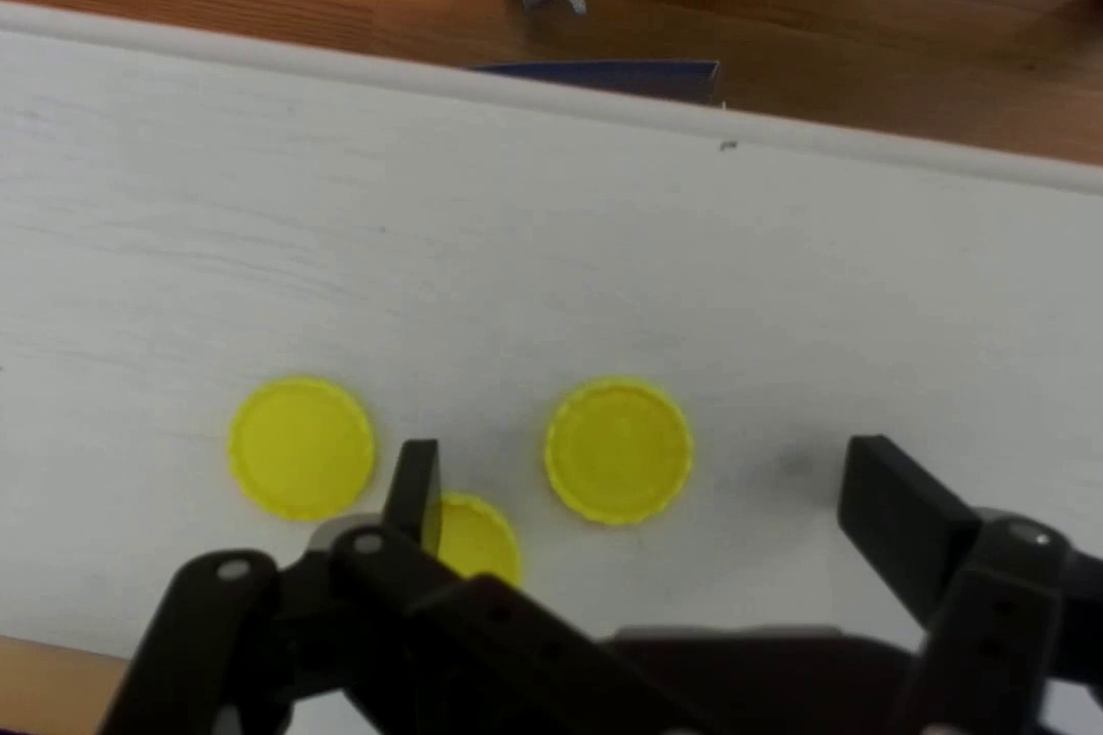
> Judging by the image, how wide do you think the round yellow plastic chip at 619,450 is?
about 0.032m
> Can you estimate how far the round yellow plastic chip at 619,450 is from the white bench at 152,200?
about 0.113m
